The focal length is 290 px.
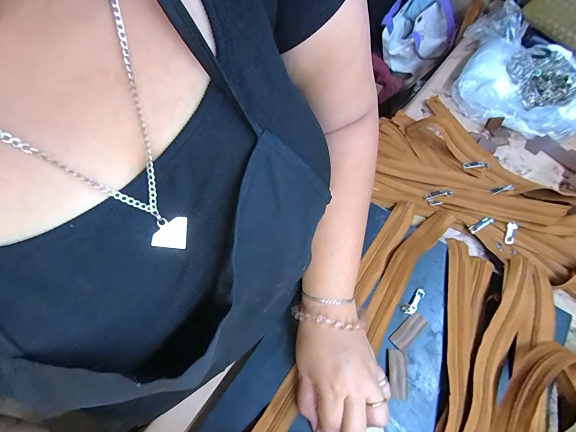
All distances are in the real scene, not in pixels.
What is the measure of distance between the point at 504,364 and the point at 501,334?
0.104ft

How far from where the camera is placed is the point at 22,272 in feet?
0.470

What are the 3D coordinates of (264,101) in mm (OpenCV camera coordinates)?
(-15, -72, 184)

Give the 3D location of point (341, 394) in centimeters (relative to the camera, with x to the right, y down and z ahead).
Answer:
(5.0, 16.5, 27.3)

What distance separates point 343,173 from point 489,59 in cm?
44.0

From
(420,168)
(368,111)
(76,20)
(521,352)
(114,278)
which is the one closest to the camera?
(76,20)

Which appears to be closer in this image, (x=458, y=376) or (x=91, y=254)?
(x=91, y=254)

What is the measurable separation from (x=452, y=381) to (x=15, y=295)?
393mm

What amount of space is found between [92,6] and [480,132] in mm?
569

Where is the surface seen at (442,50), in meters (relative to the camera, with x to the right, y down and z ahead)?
(0.378, -0.404, 0.718)

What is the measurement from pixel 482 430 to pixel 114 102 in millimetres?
435

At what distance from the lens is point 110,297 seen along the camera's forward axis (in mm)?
166

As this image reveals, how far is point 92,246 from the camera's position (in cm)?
15.9

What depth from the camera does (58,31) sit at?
138 millimetres

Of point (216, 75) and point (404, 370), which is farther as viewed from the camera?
point (404, 370)

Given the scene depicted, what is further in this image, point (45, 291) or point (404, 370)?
point (404, 370)

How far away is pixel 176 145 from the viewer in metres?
0.171

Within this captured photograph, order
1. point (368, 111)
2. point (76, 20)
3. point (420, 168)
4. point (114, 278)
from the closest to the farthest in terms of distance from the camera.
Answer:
point (76, 20) < point (114, 278) < point (368, 111) < point (420, 168)

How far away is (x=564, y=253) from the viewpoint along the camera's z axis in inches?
15.69

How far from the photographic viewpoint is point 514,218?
41.4 cm

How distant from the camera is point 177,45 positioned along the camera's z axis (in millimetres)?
156

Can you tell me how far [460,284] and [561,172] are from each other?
29.2cm

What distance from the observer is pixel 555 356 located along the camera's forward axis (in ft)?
1.025
